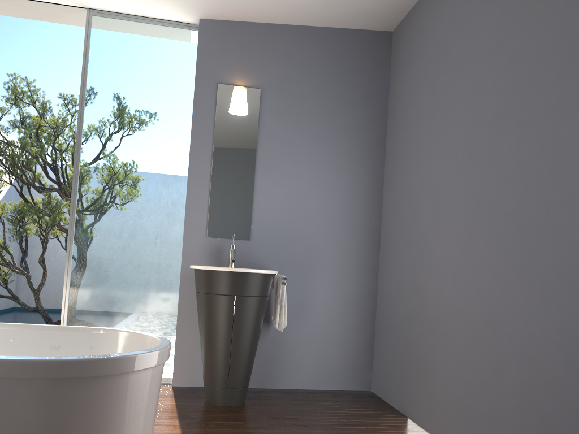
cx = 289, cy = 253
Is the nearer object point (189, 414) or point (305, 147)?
point (189, 414)

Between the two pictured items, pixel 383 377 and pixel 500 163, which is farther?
pixel 383 377

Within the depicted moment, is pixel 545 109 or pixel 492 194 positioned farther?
pixel 492 194

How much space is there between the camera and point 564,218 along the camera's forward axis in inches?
84.6

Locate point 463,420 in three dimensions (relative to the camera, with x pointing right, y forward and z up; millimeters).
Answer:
(982, 2824, -943)

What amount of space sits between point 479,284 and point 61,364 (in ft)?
6.99

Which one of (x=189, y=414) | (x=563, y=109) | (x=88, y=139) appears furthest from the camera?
(x=88, y=139)

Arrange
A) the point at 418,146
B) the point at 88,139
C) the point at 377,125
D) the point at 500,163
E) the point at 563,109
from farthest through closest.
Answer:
the point at 377,125
the point at 88,139
the point at 418,146
the point at 500,163
the point at 563,109

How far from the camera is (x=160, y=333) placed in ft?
13.4

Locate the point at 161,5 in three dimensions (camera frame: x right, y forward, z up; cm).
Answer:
(-100, 393, 195)

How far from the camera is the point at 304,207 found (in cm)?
422

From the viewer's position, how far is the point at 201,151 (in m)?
4.08

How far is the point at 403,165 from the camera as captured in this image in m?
3.95

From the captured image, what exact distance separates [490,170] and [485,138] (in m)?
0.21

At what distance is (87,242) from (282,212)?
5.23ft

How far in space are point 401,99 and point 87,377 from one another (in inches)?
132

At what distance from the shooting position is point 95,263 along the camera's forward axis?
4024 mm

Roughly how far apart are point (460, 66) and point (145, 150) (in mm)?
2486

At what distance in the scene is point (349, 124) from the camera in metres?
4.31

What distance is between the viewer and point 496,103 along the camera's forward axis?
2723 millimetres

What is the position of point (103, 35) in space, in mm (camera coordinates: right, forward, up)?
(-1520, 4080, 1779)

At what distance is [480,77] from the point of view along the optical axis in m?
2.91

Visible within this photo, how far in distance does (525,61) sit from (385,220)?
1905mm
